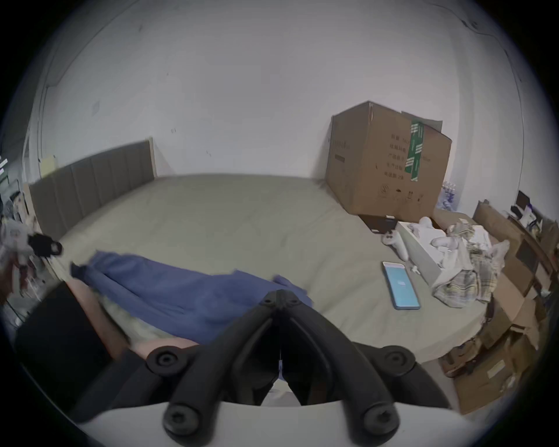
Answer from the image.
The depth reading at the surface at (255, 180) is 109.8cm.
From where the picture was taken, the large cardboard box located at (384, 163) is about 59.1cm away.
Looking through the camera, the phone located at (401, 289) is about 33.2cm away.
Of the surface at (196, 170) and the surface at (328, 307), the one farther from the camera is the surface at (196, 170).
